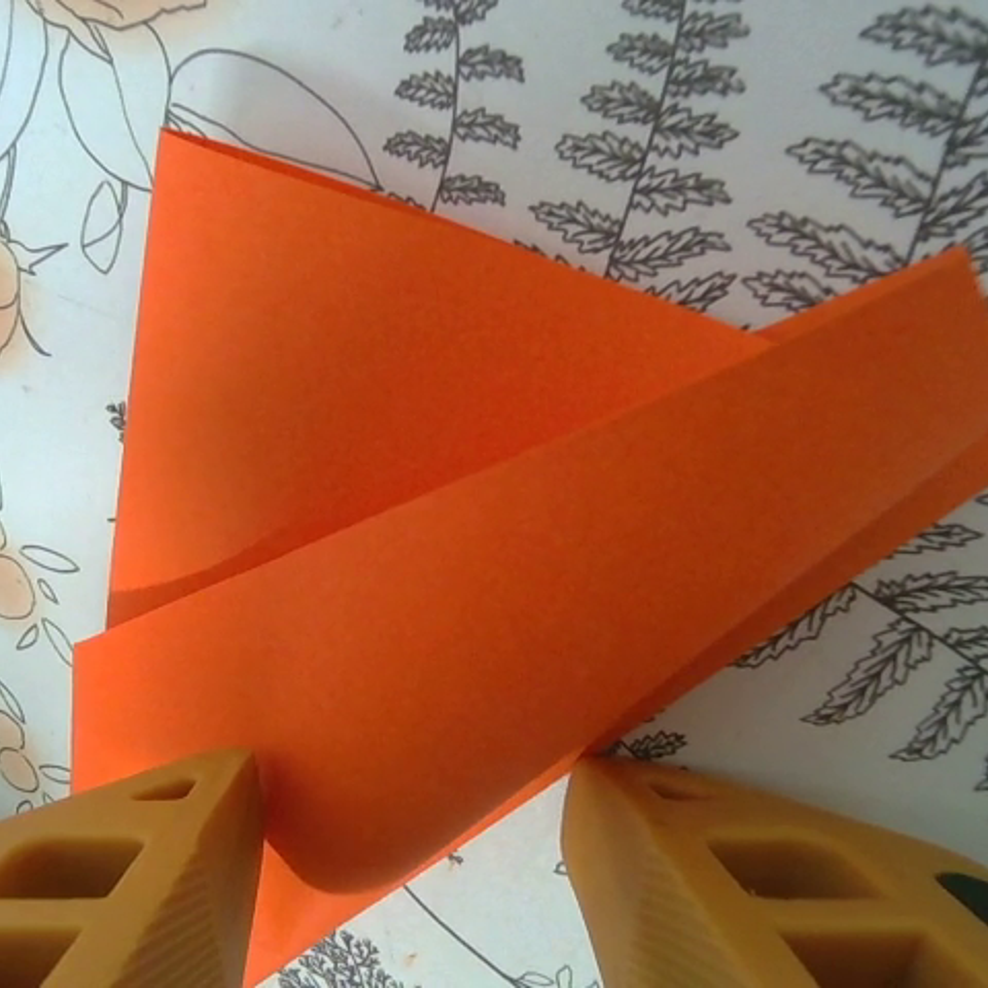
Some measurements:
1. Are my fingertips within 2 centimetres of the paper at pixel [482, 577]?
No.
